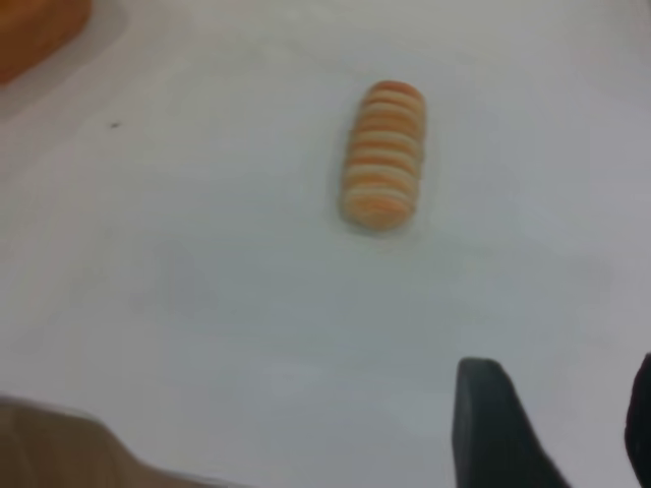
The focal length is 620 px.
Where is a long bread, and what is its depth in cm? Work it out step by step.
Pixel: (383, 154)
Edges: (345, 150), (423, 161)
Apparent span = √((423 - 345)² + (161 - 150)²) = 79 px
Real span ≈ 6.3 cm
Depth = focal length · real span / apparent span = 620 · 6.3 / 79 = 49.4 cm
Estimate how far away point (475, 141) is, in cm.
55.7
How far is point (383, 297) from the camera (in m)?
0.470
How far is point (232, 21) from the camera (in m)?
0.610
